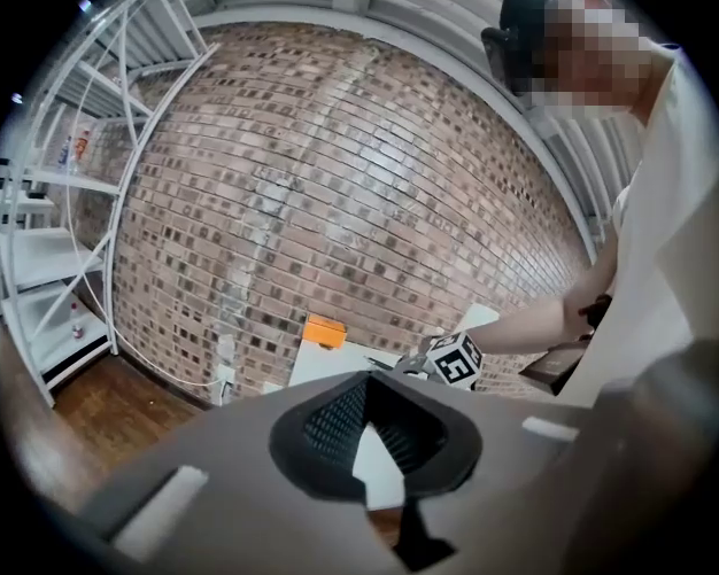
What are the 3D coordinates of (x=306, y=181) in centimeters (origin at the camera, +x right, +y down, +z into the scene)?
(-16.5, -32.4, 47.3)

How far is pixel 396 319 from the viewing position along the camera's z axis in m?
0.638

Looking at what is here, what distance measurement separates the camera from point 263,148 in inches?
16.09

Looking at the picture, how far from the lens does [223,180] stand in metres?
0.385

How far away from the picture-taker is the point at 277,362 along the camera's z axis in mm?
572

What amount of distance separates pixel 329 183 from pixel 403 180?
0.253 meters

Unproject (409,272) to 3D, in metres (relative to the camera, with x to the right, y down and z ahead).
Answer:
(0.180, -0.054, 0.608)

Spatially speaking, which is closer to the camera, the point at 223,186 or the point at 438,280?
the point at 223,186

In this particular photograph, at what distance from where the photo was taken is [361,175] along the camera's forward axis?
19.84 inches

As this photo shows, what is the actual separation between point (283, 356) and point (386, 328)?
0.393 meters

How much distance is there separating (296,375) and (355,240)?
53.3 cm

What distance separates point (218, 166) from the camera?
14.36 inches

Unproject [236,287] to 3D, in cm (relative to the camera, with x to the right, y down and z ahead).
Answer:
(-39.1, 0.0, 48.5)

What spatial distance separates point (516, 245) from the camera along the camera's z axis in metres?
0.705

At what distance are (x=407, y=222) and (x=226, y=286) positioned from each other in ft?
2.067

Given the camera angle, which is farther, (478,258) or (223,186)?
(478,258)

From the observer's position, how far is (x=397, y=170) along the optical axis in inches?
20.43

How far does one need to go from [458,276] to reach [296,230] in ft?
2.092

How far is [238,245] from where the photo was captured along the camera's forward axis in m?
0.458

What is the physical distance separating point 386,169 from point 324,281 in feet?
1.415
